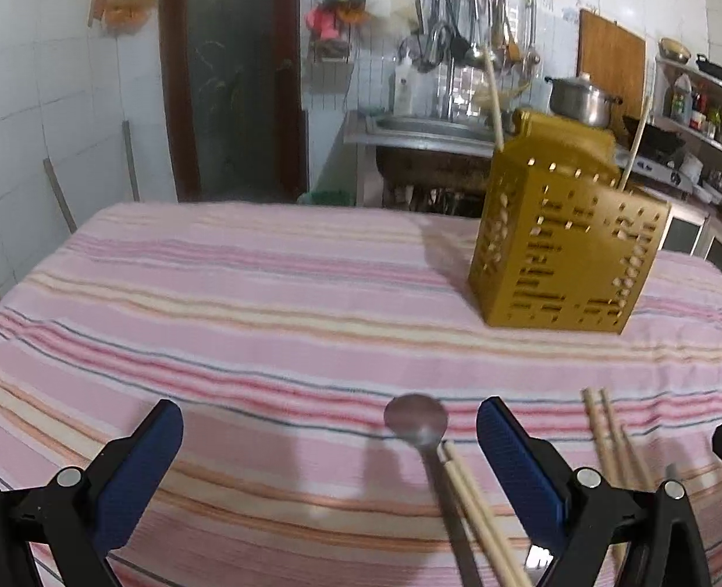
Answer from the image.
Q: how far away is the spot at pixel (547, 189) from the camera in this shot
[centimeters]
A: 21.2 centimeters.
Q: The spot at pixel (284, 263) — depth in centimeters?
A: 32.4 centimeters.
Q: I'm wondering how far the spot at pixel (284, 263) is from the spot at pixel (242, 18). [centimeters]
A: 142.8 centimeters.
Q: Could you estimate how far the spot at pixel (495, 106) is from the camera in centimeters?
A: 25.2 centimeters.
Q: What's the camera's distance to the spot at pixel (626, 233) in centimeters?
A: 22.6 centimeters.
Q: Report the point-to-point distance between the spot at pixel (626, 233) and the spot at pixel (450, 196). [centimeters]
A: 92.5 centimeters.
